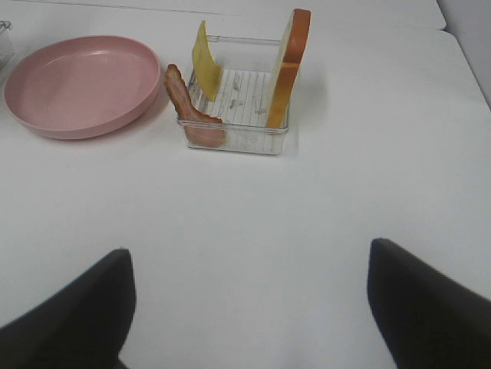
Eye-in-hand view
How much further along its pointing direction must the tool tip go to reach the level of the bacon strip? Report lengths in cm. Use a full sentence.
The along-axis distance from the fingertips to the bacon strip works out to 34.6 cm.

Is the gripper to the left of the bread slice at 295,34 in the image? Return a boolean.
True

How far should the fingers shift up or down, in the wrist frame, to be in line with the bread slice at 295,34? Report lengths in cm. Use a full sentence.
In the tool frame, the up-or-down offset from the tool line to the bread slice at 295,34 is 6.1 cm up.

